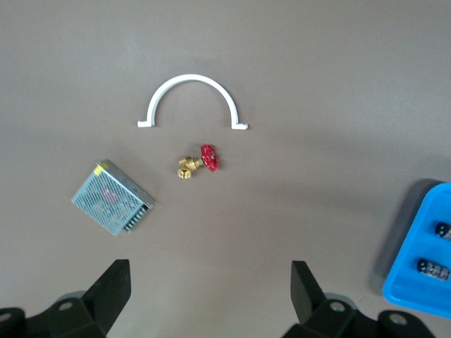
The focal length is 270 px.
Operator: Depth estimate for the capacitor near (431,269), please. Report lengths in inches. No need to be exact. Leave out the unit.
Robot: 21
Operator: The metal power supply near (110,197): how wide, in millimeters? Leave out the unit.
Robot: 129
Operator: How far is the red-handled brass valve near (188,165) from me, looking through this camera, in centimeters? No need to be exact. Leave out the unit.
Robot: 50
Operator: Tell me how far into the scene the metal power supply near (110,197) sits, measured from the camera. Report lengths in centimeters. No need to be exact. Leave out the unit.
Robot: 53
